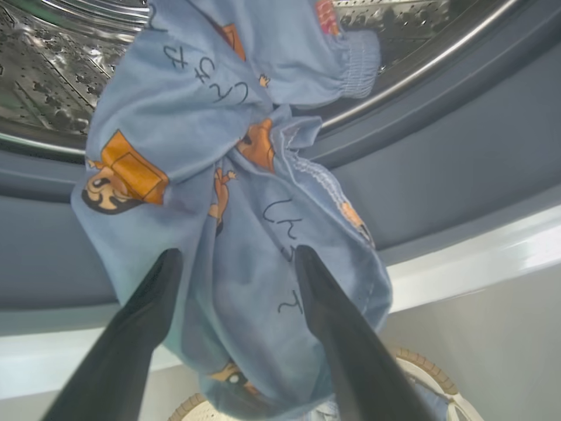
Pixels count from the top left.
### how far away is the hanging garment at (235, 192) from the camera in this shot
11.7 cm.

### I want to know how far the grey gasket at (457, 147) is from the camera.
13.5 cm.

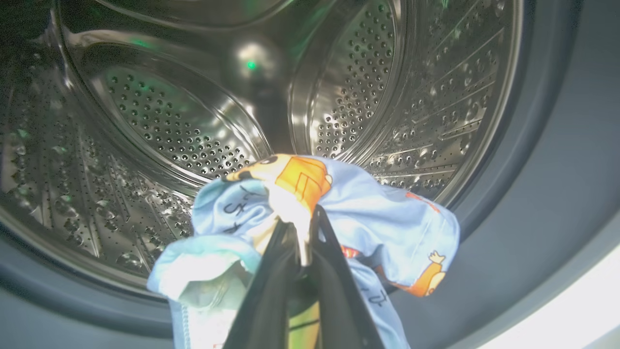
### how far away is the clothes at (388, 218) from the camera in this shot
11.6 cm.

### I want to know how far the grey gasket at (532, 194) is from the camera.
13.0 cm.

